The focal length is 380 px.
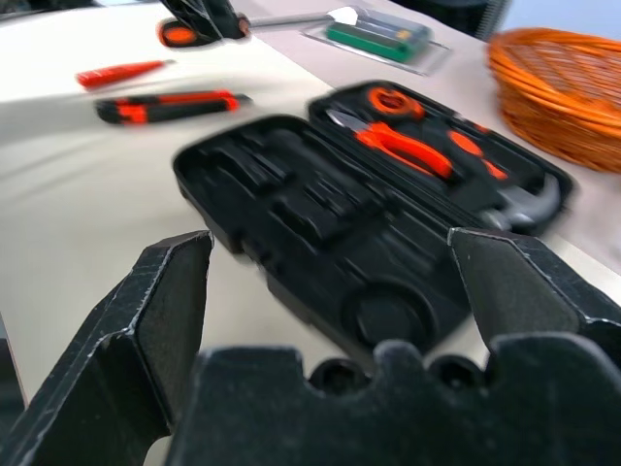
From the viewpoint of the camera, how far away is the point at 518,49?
0.496 meters

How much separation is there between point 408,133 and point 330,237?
0.539 ft

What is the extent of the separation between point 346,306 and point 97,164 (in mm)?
248

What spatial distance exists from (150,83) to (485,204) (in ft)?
1.254

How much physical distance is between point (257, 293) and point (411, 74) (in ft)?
1.407

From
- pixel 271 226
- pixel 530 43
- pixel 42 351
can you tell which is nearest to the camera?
pixel 42 351

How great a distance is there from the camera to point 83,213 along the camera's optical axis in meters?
0.289

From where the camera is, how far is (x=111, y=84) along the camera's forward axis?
42.8 centimetres

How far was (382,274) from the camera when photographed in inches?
10.08

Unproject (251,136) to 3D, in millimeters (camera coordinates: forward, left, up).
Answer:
(347, 50, 85)

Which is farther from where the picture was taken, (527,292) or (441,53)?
(441,53)

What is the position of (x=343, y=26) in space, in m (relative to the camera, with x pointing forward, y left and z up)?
(0.583, -0.054, 0.310)

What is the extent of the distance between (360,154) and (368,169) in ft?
0.058

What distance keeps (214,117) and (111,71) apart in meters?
0.135

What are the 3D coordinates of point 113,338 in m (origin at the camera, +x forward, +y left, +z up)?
(0.056, 0.029, -0.016)

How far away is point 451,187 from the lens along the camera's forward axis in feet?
1.066

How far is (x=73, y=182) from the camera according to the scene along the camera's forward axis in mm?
312

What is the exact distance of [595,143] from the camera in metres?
0.356

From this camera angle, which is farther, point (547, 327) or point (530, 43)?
point (530, 43)

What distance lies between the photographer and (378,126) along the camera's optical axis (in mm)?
373

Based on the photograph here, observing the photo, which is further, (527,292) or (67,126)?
(67,126)

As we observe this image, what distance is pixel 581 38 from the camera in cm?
48.0

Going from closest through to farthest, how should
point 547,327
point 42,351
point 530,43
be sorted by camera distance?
point 547,327
point 42,351
point 530,43
